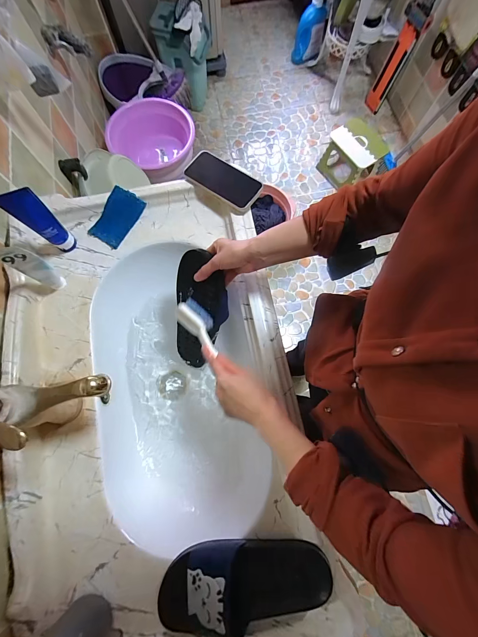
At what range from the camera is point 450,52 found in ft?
4.226

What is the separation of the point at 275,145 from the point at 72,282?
1.596 meters

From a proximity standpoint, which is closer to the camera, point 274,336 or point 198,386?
point 274,336

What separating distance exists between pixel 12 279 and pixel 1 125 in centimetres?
34.9

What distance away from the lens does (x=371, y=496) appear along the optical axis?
311mm

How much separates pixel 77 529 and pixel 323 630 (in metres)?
0.402

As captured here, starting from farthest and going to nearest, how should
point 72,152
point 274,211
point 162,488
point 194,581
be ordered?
point 274,211 > point 72,152 > point 162,488 > point 194,581

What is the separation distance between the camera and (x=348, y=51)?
155.3 centimetres

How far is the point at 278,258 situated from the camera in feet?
1.503

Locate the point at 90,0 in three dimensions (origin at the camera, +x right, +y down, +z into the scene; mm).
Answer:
(-610, -1302, 1160)

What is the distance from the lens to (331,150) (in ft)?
5.066

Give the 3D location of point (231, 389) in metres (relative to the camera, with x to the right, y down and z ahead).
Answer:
(-0.011, 0.109, 0.435)

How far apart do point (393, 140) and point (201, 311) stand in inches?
72.90

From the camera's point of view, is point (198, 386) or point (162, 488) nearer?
point (162, 488)

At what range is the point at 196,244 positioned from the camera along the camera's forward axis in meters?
0.599

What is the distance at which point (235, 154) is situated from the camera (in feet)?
5.512

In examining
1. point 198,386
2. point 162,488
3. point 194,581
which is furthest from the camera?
point 198,386

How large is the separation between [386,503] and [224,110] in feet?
6.811

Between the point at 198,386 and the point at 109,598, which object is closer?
the point at 109,598

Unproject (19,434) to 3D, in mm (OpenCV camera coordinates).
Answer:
(-244, 129, 315)

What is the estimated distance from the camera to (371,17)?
1.506m

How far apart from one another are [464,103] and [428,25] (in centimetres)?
42.8

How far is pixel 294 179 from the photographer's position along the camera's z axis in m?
1.614
